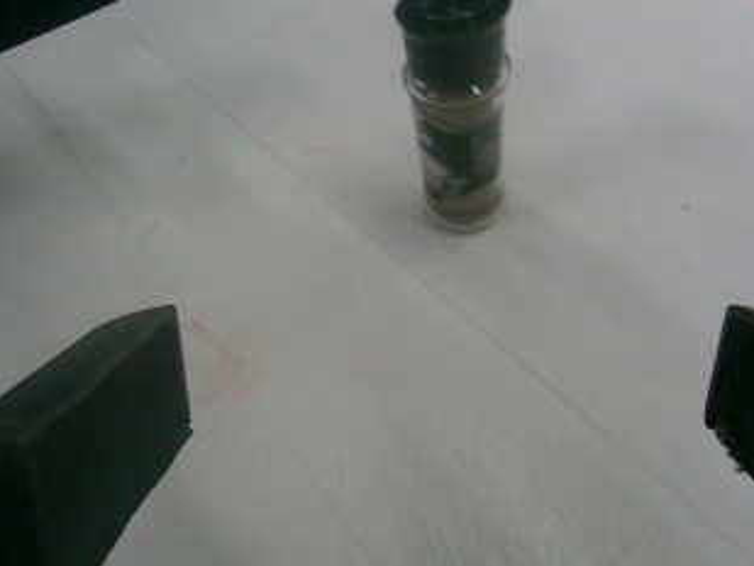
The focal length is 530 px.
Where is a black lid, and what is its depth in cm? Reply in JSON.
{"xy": [452, 30], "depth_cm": 17.7}
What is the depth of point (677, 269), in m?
0.23
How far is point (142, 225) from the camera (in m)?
0.29
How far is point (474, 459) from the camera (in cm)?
19.8
